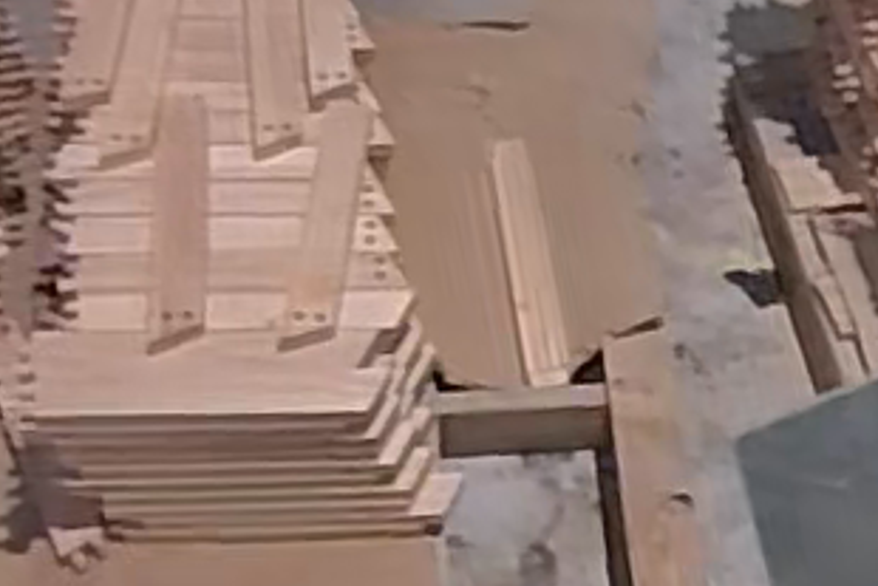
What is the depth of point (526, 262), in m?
1.722
